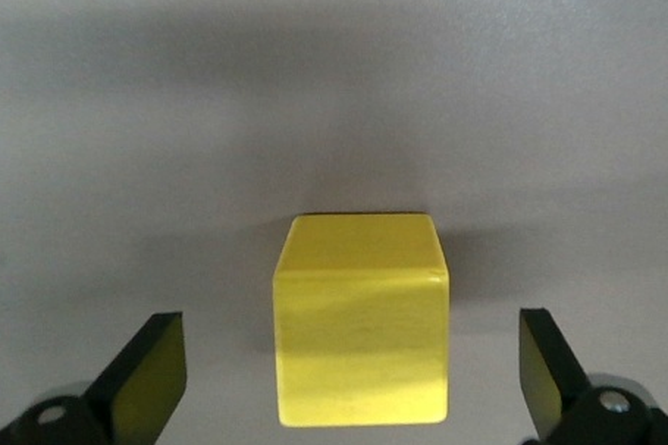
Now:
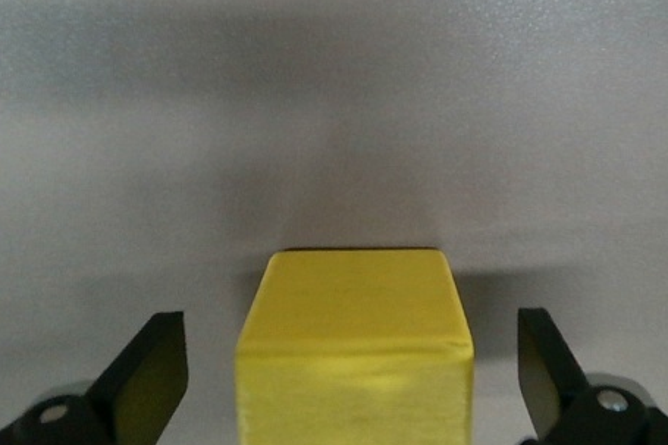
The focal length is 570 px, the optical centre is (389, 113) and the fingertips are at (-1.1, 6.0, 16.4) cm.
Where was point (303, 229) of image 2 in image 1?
[319, 197]
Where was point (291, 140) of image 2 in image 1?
[309, 126]
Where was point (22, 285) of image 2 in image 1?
[95, 243]
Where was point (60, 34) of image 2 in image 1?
[129, 44]
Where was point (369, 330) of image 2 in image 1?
[372, 265]
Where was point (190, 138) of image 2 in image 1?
[229, 125]
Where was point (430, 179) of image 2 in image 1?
[421, 157]
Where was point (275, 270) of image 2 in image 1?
[297, 228]
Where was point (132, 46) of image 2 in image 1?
[185, 52]
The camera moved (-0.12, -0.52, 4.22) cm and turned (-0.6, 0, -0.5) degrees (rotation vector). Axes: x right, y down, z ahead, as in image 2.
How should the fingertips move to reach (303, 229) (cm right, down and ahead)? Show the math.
In image 1: (319, 197)
Lens distortion: small
Without the rotation = (319, 197) rotated by (0.6, 0, 0.5) degrees = (318, 190)
Parallax in y = 190 - 229 = -39 px
Pixels from centre = 190 - 113 = 77 px
Depth = (focal length * move down - pixels from centre * move ahead) / parallax = (570 * (-0.52) - 77 * 4.22) / (-39) = (-296.4 - 324.94) / (-39) = -621.34 / (-39) = 15.9 cm
Right of the camera = (x - centre x) * depth / focal length = (303 - 389) * 15.9 / 570 = -2.4 cm
Down from the camera = (y - centre y) * depth / focal length = (229 - 113) * 15.9 / 570 = 3.2 cm
From the fingertips = (right, down, depth) - fingertips = (-2.4, 3.2, 15.9) - (-1.1, 6.0, 16.4) = (-1.3, -2.8, -0.5) cm
Would the fingertips close on that exact spot? no
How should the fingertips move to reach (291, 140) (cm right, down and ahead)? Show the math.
In image 1: (309, 126)
Lens distortion: small
Without the rotation = (309, 126) rotated by (0.6, 0, 0.5) degrees = (309, 119)
Parallax in y = 119 - 140 = -21 px
Pixels from centre = 119 - 113 = 6 px
Depth = (focal length * move down - pixels from centre * move ahead) / parallax = (570 * (-0.52) - 6 * 4.22) / (-21) = (-296.4 - 25.32) / (-21) = -321.72 / (-21) = 15.3 cm
Right of the camera = (x - centre x) * depth / focal length = (291 - 389) * 15.3 / 570 = -2.6 cm
Down from the camera = (y - centre y) * depth / focal length = (140 - 113) * 15.3 / 570 = 0.7 cm
From the fingertips = (right, down, depth) - fingertips = (-2.6, 0.7, 15.3) - (-1.1, 6.0, 16.4) = (-1.5, -5.3, -1.1) cm
Would the fingertips close on that exact spot? no
